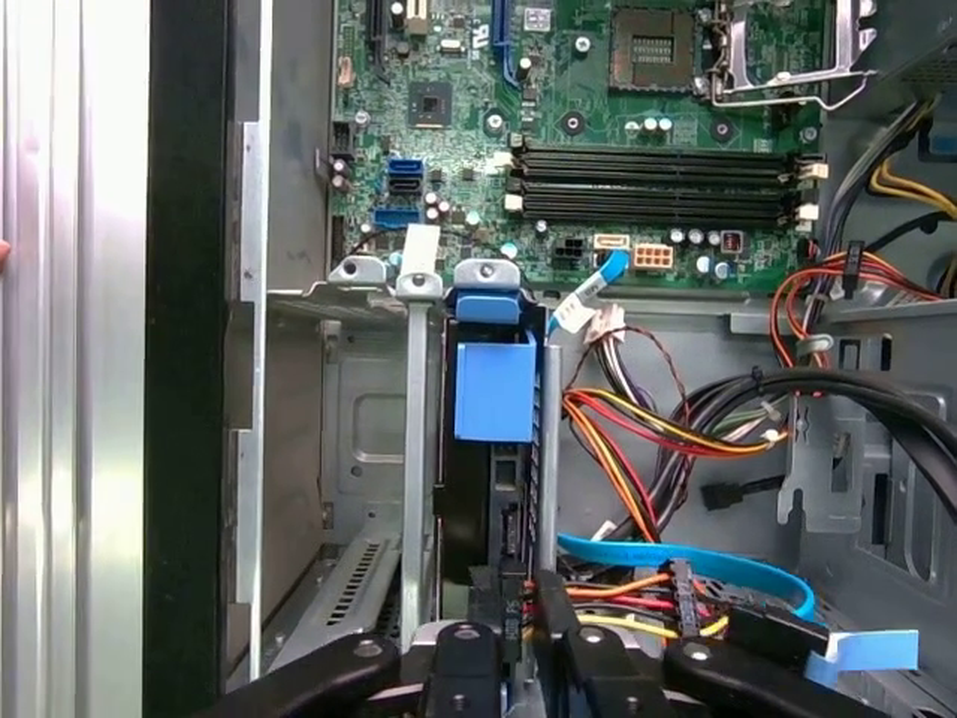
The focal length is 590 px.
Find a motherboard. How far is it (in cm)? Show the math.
Pixel: (554, 130)
Endpoints: (331, 139), (817, 147)
Size in the image = √((817 − 331)² + (147 − 139)²) = 486 px
Actual size ≈ 24.1 cm
Distance from the camera = focal length × actual size ÷ size in the image = 590 × 24.1 ÷ 486 = 29.3 cm
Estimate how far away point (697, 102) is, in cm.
29.3
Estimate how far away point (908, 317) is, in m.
0.229
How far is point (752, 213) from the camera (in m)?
0.290
